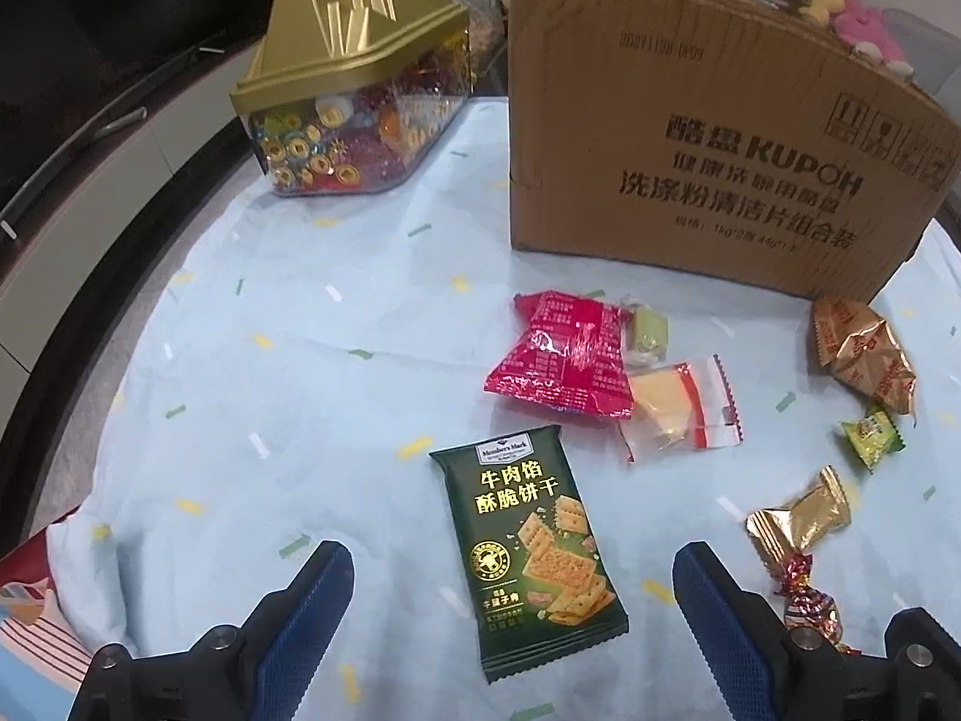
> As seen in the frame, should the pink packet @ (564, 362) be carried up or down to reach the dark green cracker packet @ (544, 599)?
down
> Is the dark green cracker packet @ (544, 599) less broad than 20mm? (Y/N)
N
